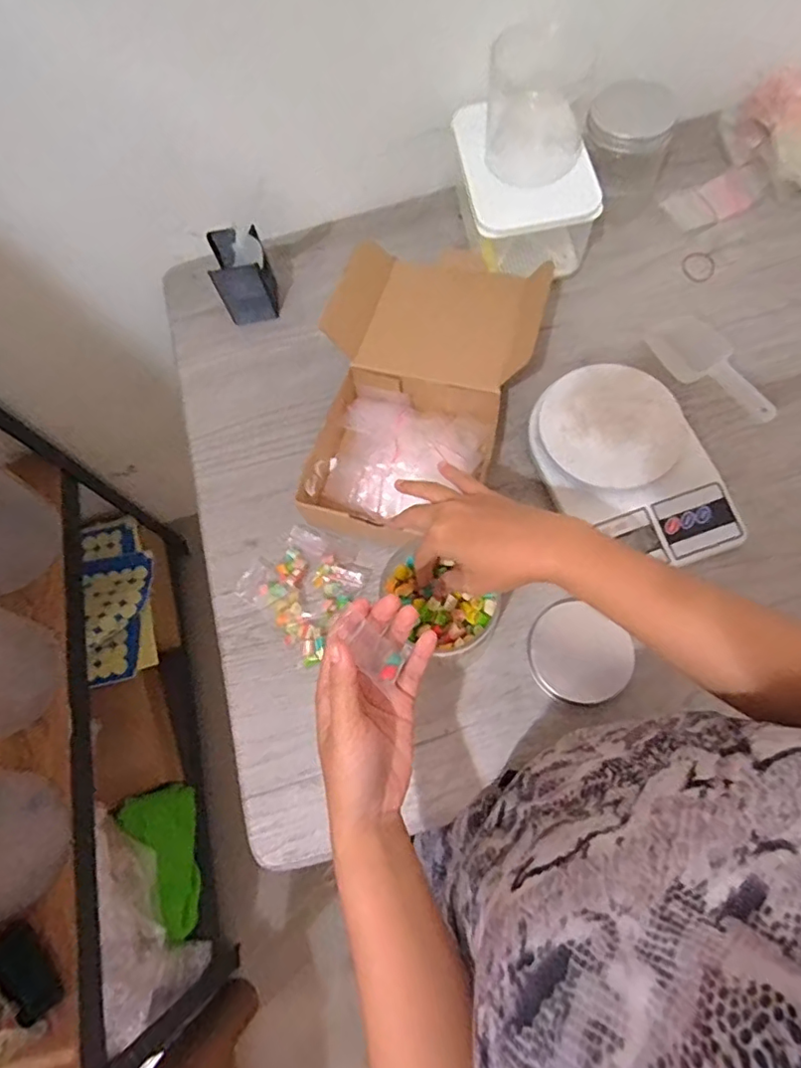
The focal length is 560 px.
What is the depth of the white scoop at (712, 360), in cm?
57.4
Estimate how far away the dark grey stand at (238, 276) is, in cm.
63.4
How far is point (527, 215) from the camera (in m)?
0.57
